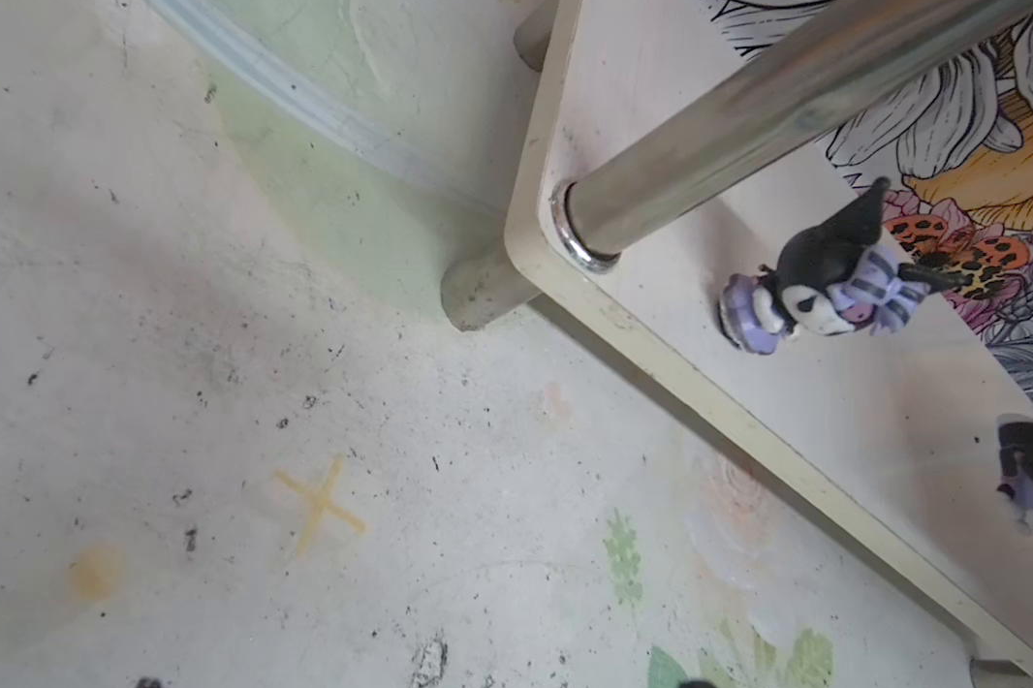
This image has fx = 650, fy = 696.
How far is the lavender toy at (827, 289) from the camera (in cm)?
20.3
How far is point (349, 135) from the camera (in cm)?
25.1
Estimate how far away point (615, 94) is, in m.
0.248
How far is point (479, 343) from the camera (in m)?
0.259
